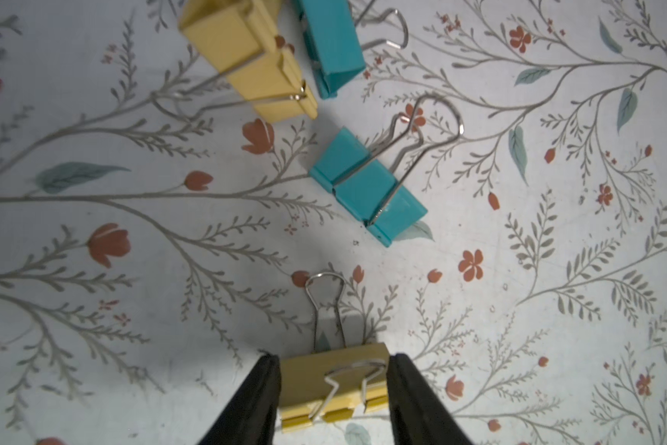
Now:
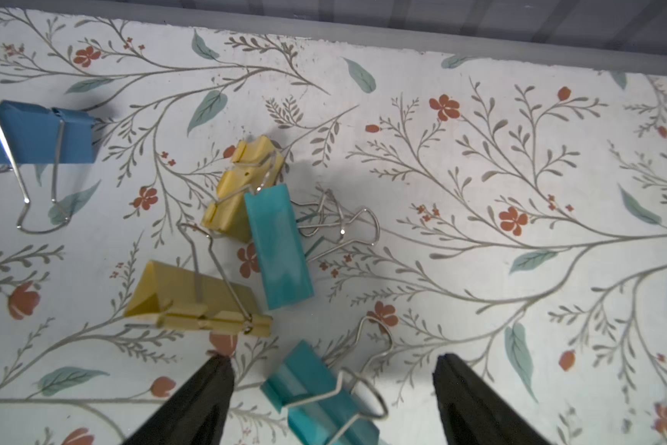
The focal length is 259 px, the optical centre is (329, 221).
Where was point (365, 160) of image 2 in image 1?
out of view
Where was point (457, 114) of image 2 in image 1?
out of view
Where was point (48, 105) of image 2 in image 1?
out of view
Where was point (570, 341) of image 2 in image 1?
[553, 141]
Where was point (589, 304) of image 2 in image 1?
[568, 113]
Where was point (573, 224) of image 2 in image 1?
[563, 47]
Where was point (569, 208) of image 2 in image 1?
[562, 32]
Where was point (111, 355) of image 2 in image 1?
[127, 150]
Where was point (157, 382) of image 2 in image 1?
[190, 177]
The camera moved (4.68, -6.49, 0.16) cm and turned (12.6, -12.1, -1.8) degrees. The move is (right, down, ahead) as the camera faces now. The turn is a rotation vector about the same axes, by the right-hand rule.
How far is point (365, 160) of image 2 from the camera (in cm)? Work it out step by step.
In image 1: out of view, so can't triangulate
Estimated depth: about 15.3 cm
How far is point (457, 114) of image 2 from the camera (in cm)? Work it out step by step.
In image 1: out of view, so can't triangulate
Estimated depth: about 16.2 cm
